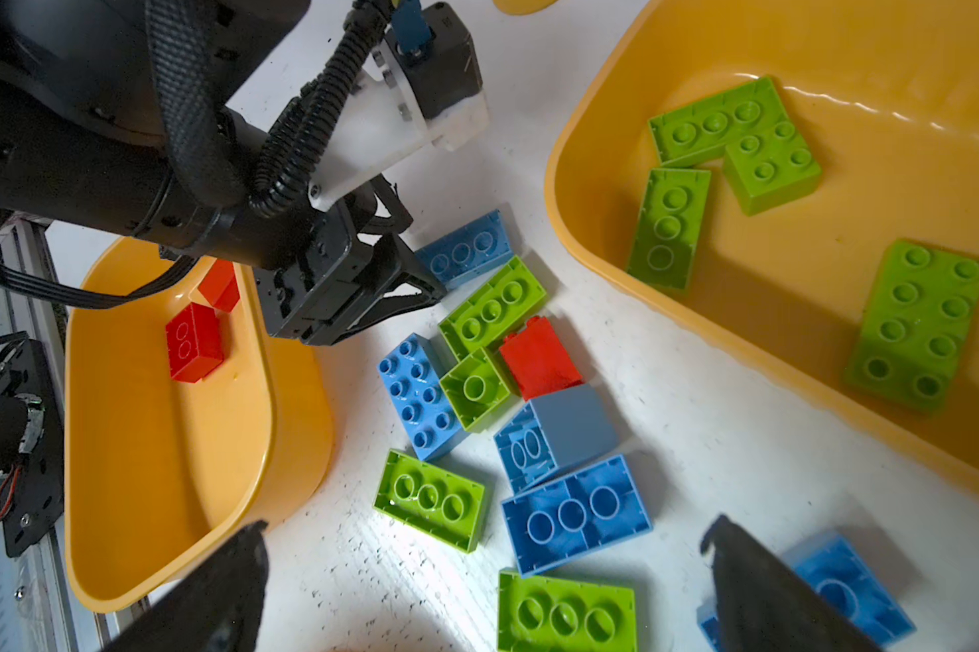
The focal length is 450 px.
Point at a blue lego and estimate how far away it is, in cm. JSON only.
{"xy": [561, 432], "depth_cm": 20.8}
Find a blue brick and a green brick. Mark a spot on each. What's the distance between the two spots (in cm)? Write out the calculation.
Blue brick: at (583, 511), depth ≈ 20.4 cm
Green brick: at (566, 622), depth ≈ 20.6 cm
Gap in the image plane ≈ 4.9 cm
Depth gap = 20.6 - 20.4 = 0.2 cm
Distance = sqrt(gap in the image plane^2 + depth gap^2) = sqrt(4.9^2 + 0.2^2) = 4.9 cm
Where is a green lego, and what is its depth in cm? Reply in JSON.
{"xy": [428, 498], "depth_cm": 24.8}
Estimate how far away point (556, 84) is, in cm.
31.2
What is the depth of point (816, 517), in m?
0.19
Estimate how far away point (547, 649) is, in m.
0.20
